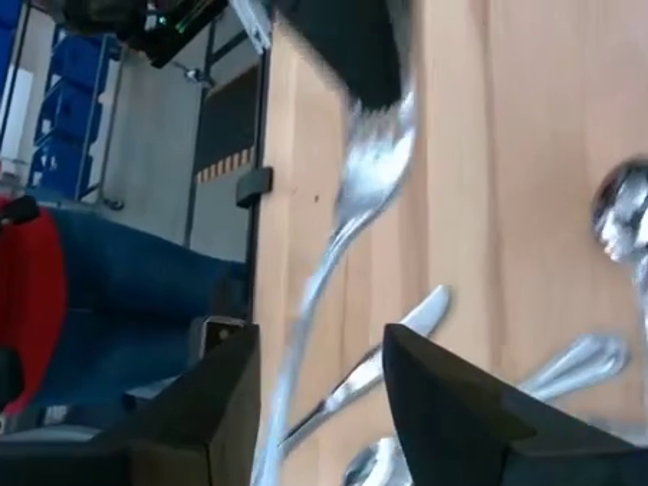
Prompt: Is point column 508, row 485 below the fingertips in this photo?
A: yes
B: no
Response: A

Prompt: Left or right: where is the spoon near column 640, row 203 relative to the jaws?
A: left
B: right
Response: B

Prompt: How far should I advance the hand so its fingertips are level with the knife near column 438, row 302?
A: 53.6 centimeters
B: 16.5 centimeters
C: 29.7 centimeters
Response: B

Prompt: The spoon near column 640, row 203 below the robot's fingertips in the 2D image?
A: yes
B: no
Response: B

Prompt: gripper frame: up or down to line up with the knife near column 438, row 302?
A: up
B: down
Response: B

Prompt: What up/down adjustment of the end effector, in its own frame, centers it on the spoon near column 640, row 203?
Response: Up: 0.6 centimeters

